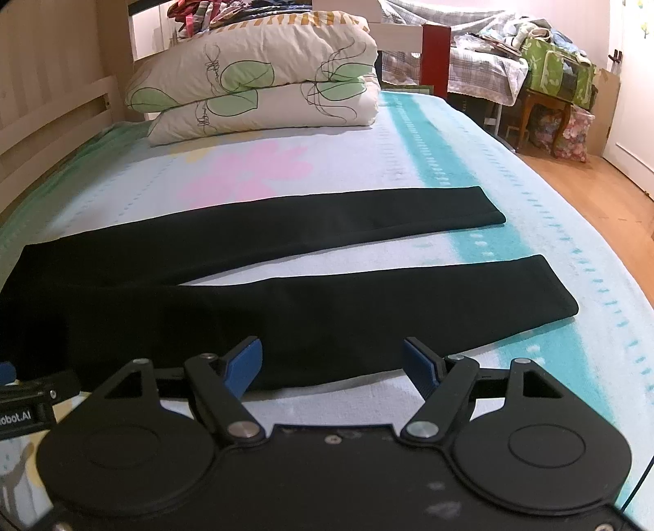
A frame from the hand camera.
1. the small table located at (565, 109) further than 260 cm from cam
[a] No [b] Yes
a
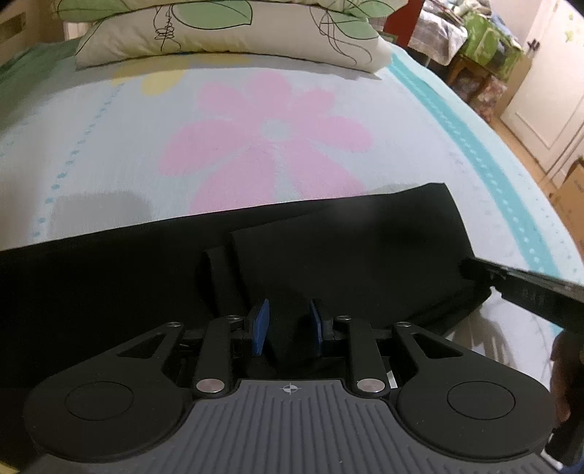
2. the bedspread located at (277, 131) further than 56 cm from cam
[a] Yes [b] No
b
